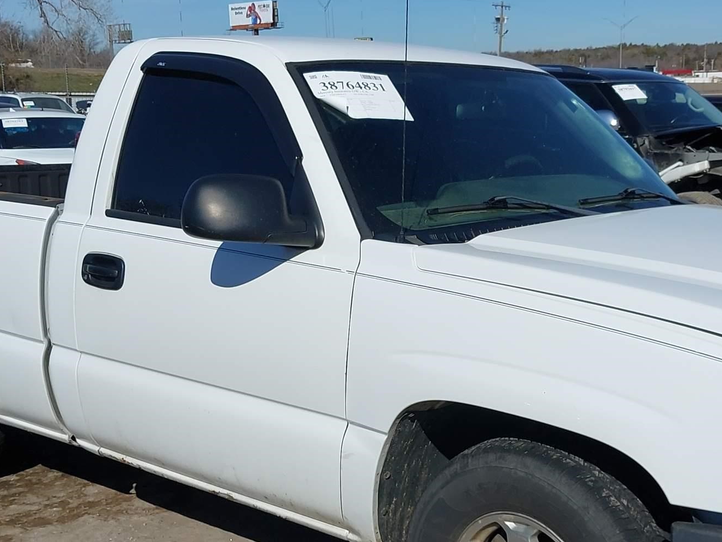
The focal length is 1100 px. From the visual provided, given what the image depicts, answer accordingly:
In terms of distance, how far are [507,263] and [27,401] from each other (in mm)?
2318

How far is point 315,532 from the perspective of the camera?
4695 millimetres

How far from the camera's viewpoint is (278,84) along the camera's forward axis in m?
3.69

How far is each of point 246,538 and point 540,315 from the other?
7.32 ft

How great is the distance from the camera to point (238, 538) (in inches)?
181

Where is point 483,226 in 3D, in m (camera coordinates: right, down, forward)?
(0.39, -0.14, 3.43)

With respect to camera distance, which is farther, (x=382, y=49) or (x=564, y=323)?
(x=382, y=49)

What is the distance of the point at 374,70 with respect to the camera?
12.8ft

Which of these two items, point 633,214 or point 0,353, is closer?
point 633,214

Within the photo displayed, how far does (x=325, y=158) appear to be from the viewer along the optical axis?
3.46 metres

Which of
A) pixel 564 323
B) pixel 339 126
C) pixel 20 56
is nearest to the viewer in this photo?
pixel 564 323

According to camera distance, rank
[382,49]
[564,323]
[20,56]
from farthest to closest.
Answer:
[20,56], [382,49], [564,323]

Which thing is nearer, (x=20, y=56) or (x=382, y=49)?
(x=382, y=49)

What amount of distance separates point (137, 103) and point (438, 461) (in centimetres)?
178

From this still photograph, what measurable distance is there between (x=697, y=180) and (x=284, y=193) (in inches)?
274

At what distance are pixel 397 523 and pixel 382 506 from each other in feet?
0.35

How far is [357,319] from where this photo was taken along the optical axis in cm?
324

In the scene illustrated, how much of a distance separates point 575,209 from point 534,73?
1021mm

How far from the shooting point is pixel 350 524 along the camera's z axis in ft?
11.1

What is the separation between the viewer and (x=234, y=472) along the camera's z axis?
12.1ft

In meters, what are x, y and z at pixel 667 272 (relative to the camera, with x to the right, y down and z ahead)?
(0.84, 0.00, 2.95)

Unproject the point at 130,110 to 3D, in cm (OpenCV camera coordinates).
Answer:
(-85, -59, 417)

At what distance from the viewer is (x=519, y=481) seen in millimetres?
2864
